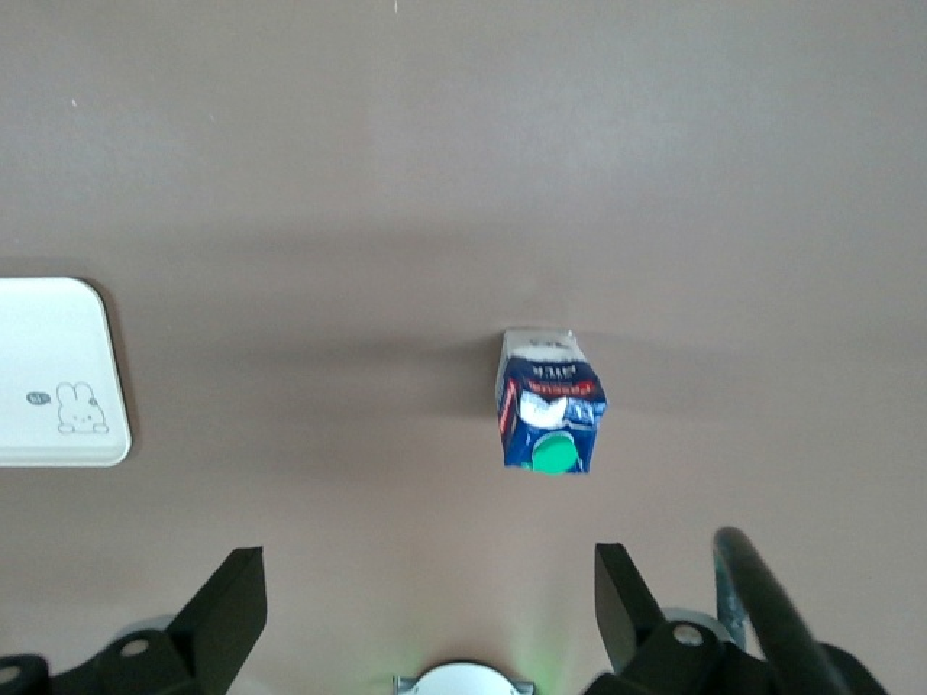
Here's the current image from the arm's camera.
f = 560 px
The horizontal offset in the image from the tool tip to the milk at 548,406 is 7.1 centimetres right.
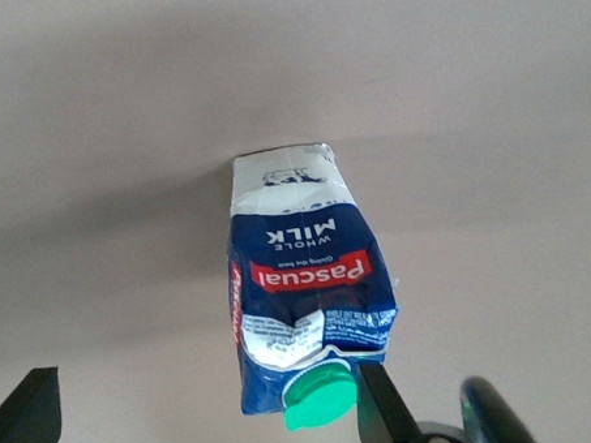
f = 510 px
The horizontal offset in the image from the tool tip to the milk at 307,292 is 3.9 centimetres right.
